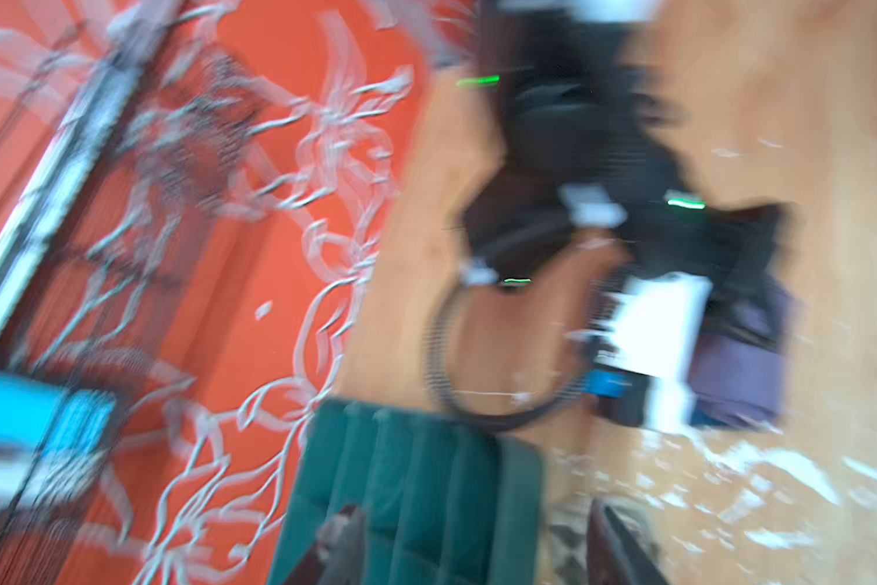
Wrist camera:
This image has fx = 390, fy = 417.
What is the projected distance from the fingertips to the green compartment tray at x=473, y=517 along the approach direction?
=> roughly 18.1 cm
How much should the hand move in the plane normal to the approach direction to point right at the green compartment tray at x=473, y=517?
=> right: 0.8 cm; down: 24.7 cm
